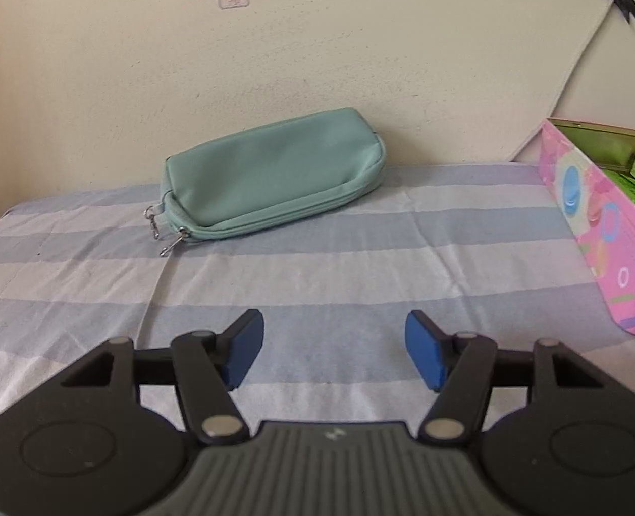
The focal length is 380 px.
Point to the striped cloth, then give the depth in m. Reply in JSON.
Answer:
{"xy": [342, 269], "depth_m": 0.271}

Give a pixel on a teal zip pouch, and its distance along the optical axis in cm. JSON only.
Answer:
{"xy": [273, 172], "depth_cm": 34.7}

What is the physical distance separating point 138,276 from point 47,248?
0.516ft

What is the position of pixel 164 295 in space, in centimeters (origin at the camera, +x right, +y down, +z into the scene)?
(-11.2, 2.9, 26.0)

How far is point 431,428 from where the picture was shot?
0.204ft

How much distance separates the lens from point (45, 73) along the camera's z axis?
1.177 ft

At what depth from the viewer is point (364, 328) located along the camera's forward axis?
222 millimetres

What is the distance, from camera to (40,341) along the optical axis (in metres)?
0.222

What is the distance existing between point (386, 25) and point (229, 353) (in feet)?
1.242

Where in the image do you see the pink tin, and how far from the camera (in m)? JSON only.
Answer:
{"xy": [610, 252], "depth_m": 0.204}

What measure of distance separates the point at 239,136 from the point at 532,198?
0.303 m

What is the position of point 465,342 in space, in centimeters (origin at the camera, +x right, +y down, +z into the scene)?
(4.0, 2.4, 9.6)

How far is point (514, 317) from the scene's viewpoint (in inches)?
8.33

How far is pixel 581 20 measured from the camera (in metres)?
0.313

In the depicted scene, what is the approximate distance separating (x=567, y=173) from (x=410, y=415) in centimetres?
27.4

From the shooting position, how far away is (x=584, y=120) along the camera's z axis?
15.47 inches

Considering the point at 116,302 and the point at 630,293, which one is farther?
the point at 116,302

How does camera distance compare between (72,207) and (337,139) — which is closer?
(337,139)

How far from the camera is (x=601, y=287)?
0.701ft

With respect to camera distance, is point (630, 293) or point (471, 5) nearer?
point (630, 293)
